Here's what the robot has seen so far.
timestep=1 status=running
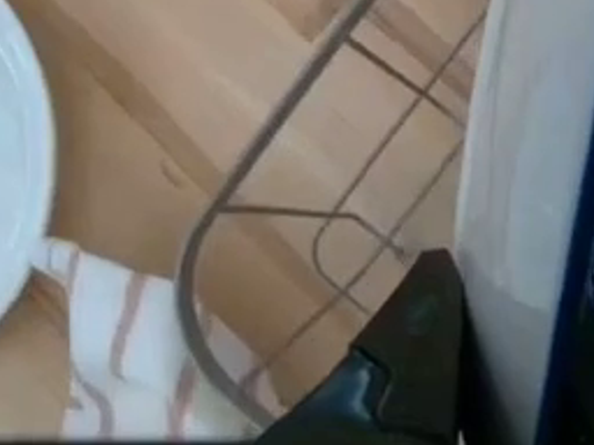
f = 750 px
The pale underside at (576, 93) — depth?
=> Around 7.1 centimetres
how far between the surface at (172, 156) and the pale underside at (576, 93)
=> Around 32.5 centimetres
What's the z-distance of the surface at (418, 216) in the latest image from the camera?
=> Around 34.9 centimetres
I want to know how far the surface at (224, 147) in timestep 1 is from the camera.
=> Around 37.5 centimetres
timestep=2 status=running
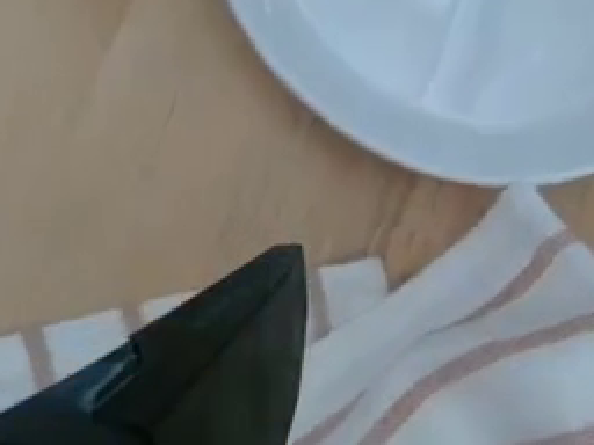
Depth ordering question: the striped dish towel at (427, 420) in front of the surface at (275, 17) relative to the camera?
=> Yes
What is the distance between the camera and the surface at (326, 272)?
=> Around 28.5 centimetres
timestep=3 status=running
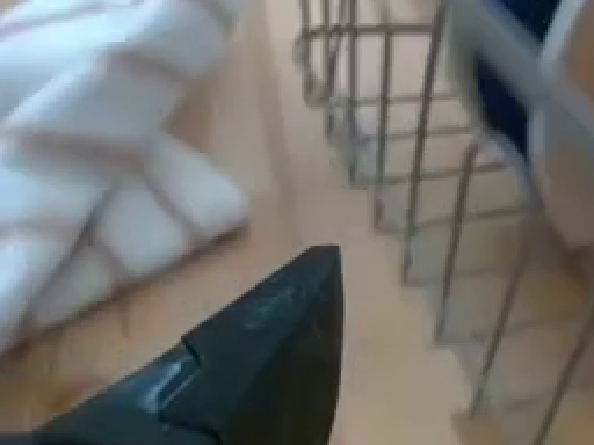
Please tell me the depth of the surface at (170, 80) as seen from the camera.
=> Around 27.8 centimetres
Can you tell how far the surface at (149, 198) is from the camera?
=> Around 28.6 centimetres
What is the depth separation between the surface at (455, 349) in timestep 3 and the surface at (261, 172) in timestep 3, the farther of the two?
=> Around 5.2 centimetres
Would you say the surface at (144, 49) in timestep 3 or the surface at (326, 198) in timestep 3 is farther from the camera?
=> The surface at (326, 198) in timestep 3
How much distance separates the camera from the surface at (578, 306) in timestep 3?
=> Around 29.8 centimetres
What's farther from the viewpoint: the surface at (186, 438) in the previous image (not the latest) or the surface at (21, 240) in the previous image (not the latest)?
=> The surface at (21, 240) in the previous image (not the latest)
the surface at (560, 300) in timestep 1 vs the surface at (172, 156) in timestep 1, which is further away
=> The surface at (172, 156) in timestep 1
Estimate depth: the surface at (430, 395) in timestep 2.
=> Around 24.2 centimetres
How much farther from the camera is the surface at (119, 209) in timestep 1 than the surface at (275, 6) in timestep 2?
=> 10.8 centimetres
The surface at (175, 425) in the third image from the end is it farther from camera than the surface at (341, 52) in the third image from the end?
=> No
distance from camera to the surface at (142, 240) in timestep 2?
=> Around 28.2 centimetres
